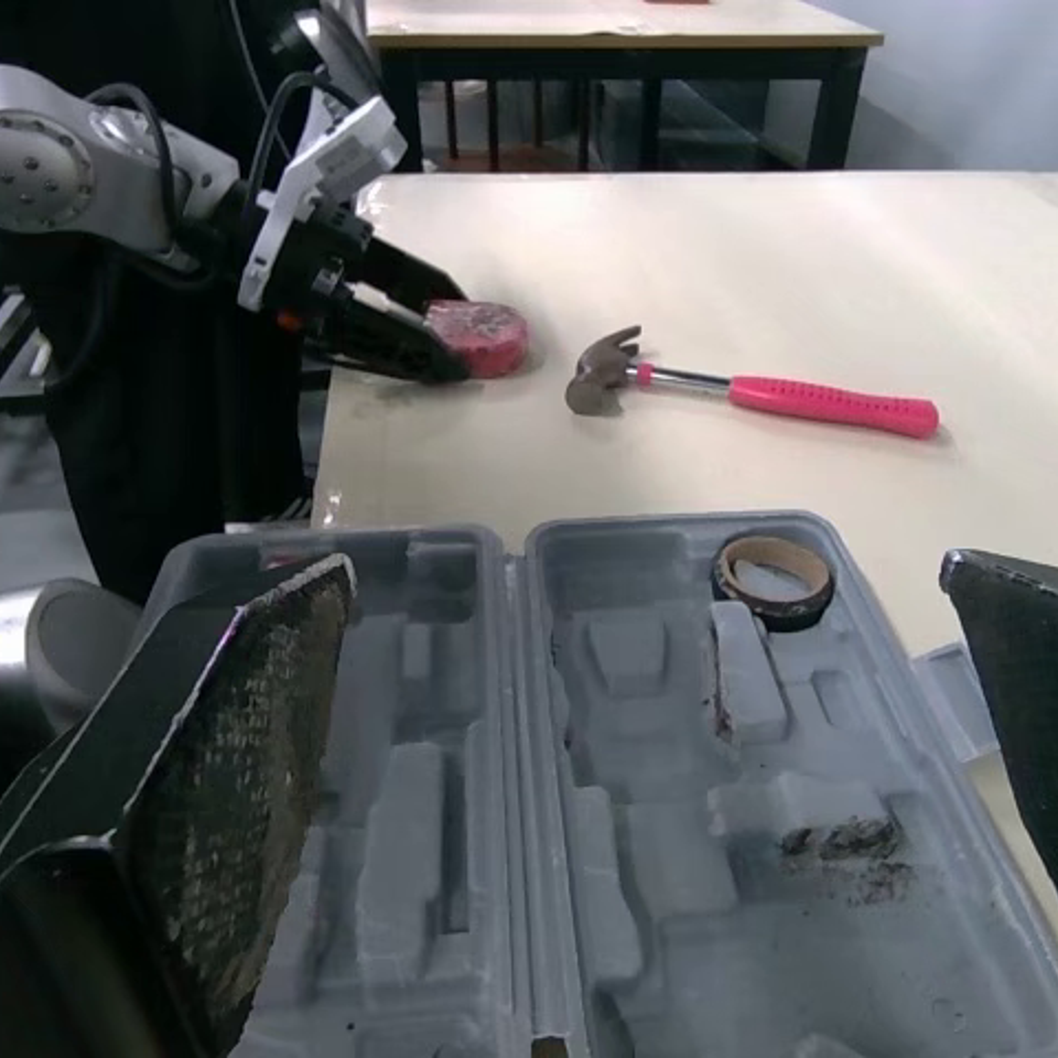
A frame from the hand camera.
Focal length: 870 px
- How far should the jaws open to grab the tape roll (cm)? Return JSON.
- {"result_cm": 4.2}
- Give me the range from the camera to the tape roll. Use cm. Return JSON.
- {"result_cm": 29.5}
